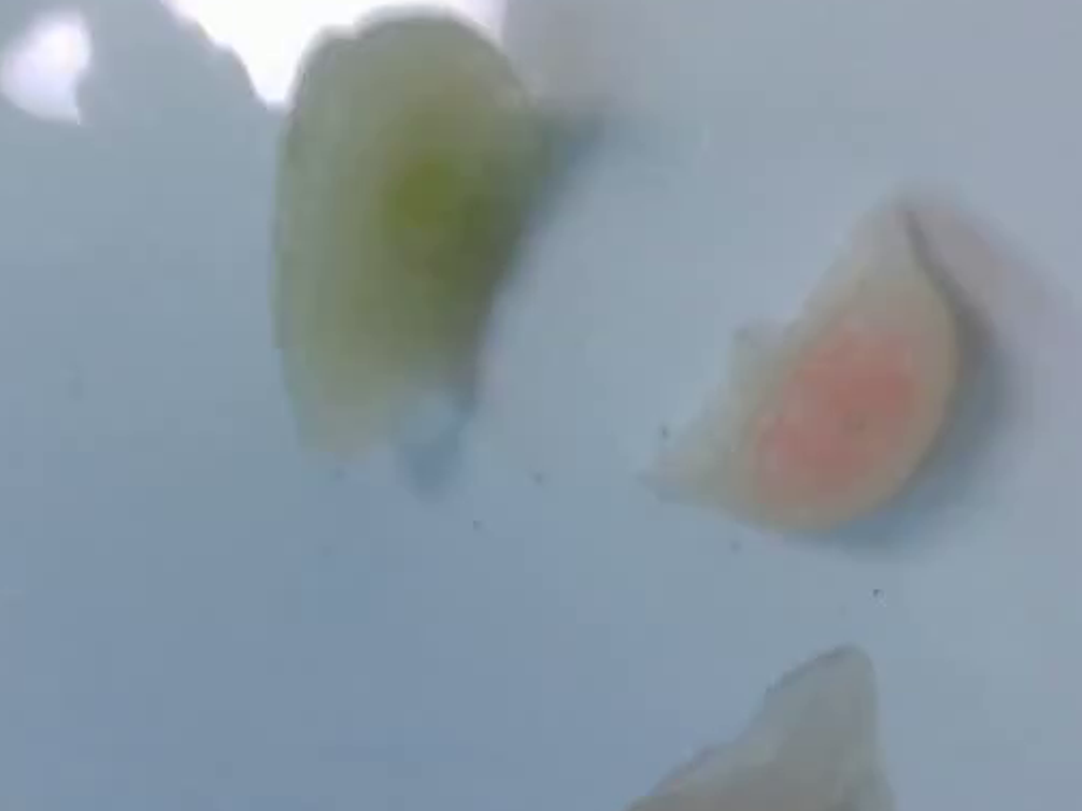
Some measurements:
Operator: To bring the plate @ <69, 676> over to the dumpling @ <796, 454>, does the robot need to move it down or up in the image?
Robot: up
Operator: which direction does the dumpling need to be dragged to reach the plate @ <69, 676>, right or left?
Robot: left
Operator: Does the dumpling span more than 1.7 cm in width?
Robot: yes
